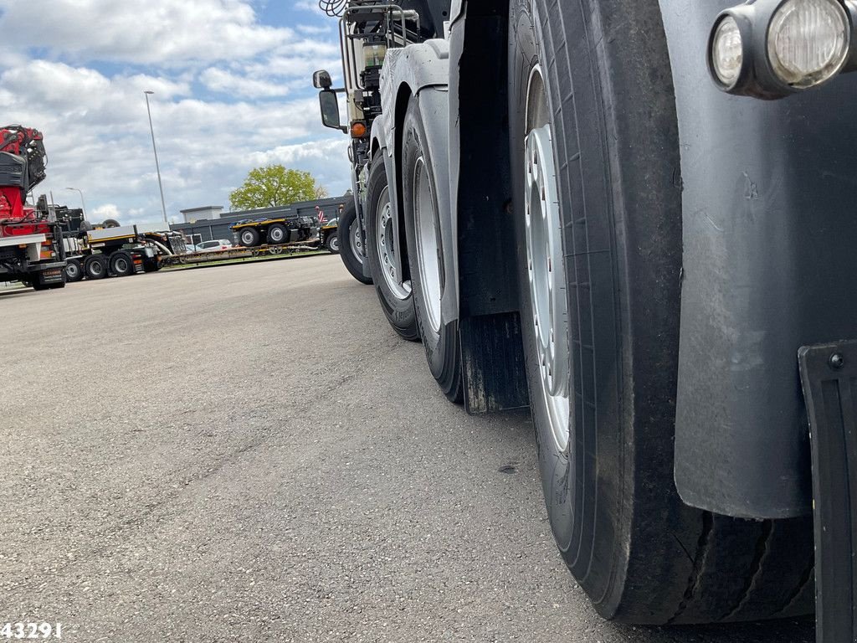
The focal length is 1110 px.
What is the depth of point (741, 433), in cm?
130.1
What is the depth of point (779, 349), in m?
1.286
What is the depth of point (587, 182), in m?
1.406
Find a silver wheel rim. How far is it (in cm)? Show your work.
Pixel: (547, 264)
Edge pixels: (534, 69), (561, 450)
Size in pixels = √((561 − 534)² + (450 − 69)²) = 382 px
Actual size ≈ 58.0 cm
Distance from the camera = focal length × actual size ÷ size in pixels = 1110 × 58.0 ÷ 382 = 168.5 cm
